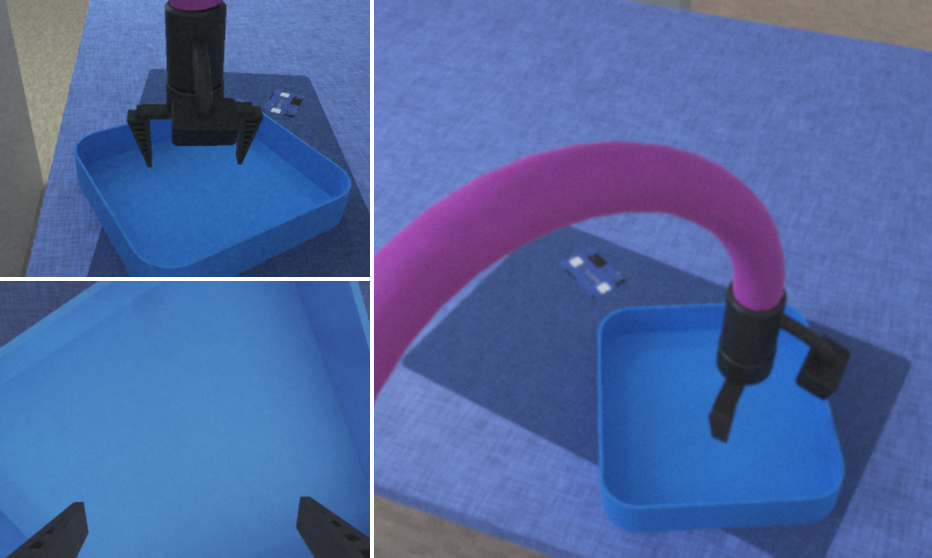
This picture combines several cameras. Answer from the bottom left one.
The spot at pixel (215, 546) is farther from the camera than the tray at (189, 417) by 0.038 m.
Relative to the camera, the spot at pixel (140, 450) sits at a depth of 0.172 m.
Measured from the camera, the spot at pixel (125, 336) is 0.146 m away.
